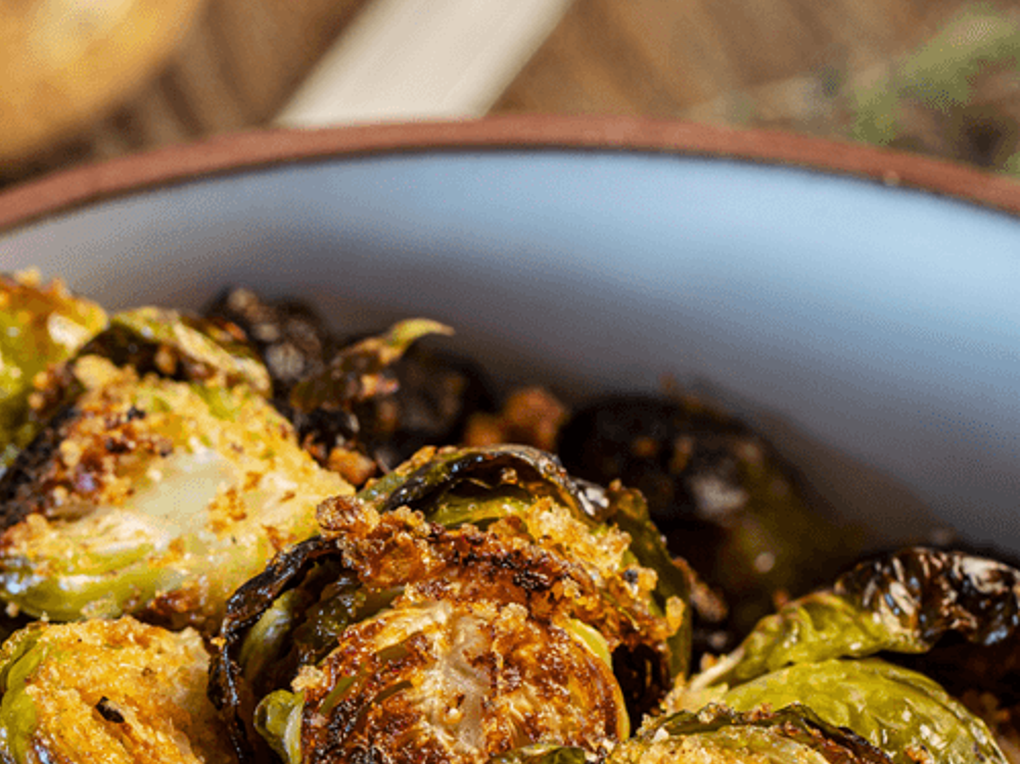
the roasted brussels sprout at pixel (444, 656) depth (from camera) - 10 inches.
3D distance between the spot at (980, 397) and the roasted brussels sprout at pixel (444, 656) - 4 inches.
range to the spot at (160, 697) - 10 inches.
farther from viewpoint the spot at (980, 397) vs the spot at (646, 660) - The spot at (980, 397).
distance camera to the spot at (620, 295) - 13 inches.
